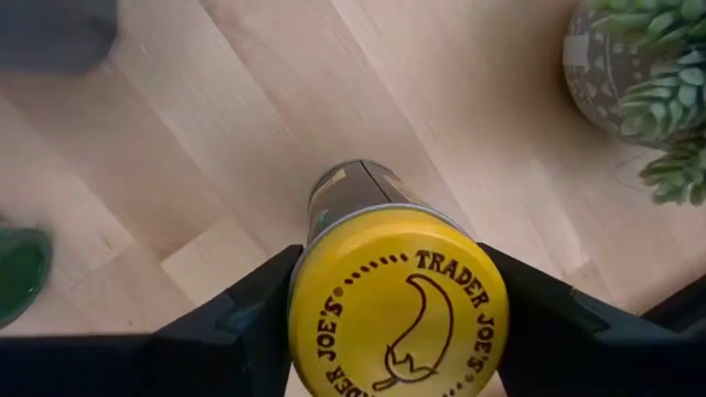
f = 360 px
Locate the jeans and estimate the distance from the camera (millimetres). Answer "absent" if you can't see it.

absent

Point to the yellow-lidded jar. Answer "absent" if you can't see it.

(395, 300)

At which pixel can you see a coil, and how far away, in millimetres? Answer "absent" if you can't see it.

absent

